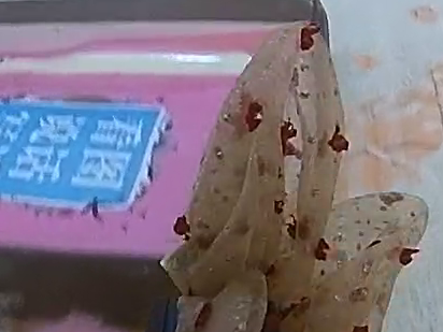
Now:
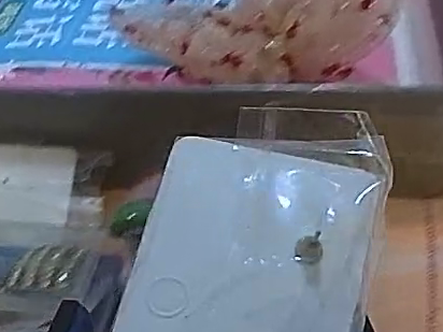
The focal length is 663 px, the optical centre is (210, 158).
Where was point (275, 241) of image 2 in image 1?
out of view
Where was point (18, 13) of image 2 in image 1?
out of view
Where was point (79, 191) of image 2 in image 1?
out of view
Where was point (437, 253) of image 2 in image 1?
out of view
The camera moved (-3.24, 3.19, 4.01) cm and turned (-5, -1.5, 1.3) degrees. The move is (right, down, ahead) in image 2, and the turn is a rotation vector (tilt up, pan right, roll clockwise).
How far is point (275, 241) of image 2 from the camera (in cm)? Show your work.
Same point in image 1: out of view, so can't triangulate
Depth ≈ 11.4 cm
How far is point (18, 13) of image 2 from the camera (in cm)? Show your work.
Same point in image 1: out of view, so can't triangulate
Depth ≈ 30.2 cm
